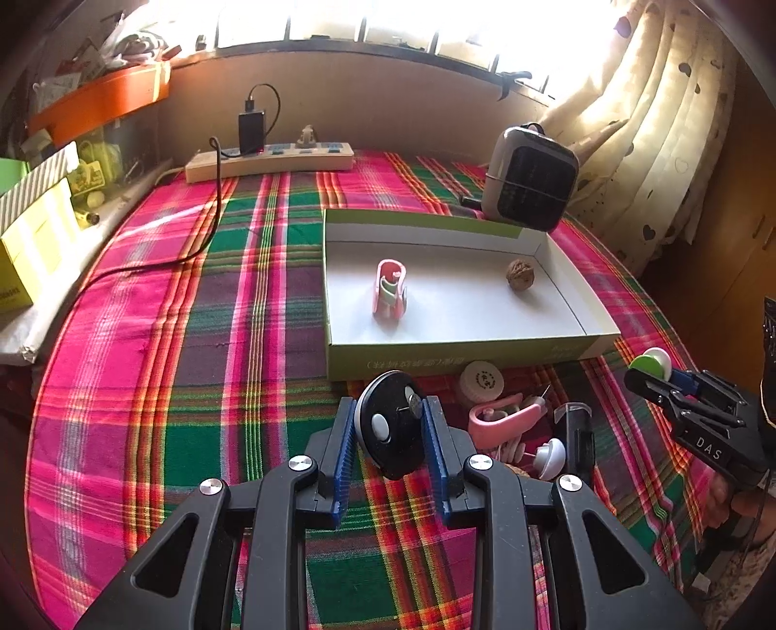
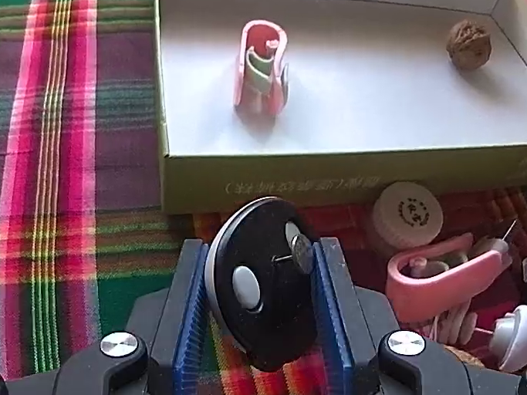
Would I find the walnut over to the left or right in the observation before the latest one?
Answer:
right
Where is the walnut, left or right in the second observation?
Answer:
right
